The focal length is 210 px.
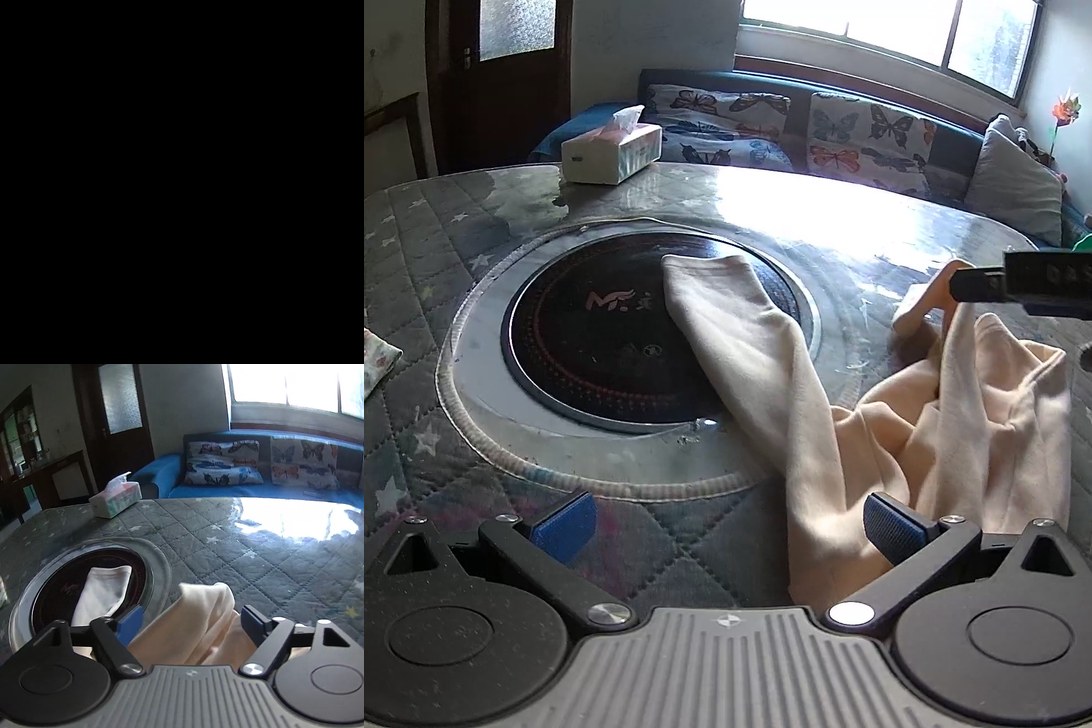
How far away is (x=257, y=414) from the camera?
1946mm

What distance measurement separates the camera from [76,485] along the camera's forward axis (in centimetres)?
243.0

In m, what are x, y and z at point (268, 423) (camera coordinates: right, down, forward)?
(0.884, -1.306, 1.771)

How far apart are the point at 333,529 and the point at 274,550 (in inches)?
6.69

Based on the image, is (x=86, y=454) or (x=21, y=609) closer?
(x=21, y=609)

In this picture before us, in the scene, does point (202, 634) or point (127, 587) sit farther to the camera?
point (127, 587)

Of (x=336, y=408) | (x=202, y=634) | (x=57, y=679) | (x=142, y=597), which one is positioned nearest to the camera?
(x=57, y=679)

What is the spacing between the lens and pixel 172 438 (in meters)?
1.849

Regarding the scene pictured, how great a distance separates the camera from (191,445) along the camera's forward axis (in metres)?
1.684

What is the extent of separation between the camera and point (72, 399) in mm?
1761

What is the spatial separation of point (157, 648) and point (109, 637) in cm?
9.5

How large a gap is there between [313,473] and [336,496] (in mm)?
285

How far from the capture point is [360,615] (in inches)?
7.48

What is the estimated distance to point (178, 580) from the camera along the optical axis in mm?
307

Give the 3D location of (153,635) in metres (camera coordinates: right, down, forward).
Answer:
(-0.024, 0.072, 0.156)

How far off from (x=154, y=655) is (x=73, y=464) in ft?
9.029

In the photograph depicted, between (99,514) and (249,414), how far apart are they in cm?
227.4

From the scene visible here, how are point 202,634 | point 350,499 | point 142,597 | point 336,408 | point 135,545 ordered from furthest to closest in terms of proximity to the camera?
point 336,408, point 350,499, point 135,545, point 142,597, point 202,634

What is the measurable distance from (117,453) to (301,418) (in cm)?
223.1

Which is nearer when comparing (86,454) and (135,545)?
(135,545)

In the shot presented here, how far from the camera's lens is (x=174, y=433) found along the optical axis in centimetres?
181.5

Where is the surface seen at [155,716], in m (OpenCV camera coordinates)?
(-0.007, 0.040, 0.037)

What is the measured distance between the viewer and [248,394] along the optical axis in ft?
6.382
